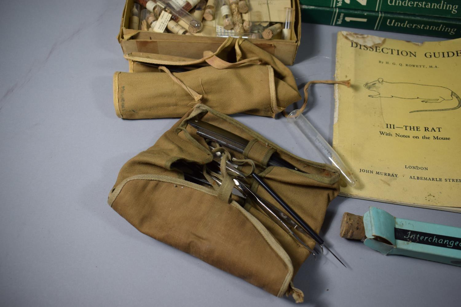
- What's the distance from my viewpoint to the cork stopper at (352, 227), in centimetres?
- ~54.4 cm.
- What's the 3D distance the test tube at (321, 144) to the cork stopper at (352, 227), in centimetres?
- ~11.2 cm.
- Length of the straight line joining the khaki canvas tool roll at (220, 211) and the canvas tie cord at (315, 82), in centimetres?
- ~23.4 cm.
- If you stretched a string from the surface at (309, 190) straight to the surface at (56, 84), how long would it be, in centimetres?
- ~35.0 cm.
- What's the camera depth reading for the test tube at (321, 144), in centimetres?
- ~61.1 cm.
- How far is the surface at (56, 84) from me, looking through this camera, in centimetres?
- ~66.1 cm.
